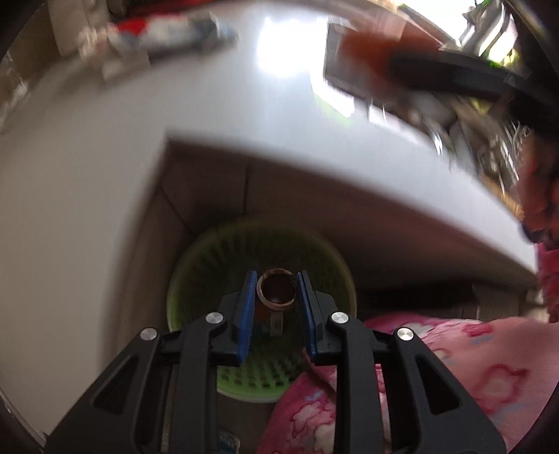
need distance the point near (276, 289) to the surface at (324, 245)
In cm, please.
19.4
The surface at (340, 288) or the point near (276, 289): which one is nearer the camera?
point near (276, 289)
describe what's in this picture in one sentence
A black two-fingered gripper holds a small brown rounded object above a green slotted bin beside a pale tabletop, with pink patterned fabric at the lower right.
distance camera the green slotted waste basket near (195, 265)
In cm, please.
30.0
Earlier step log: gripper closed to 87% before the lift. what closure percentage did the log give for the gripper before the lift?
The log gave 87% closure before the lift.
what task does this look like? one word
Disposal
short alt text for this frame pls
Gripper holding small object over bin
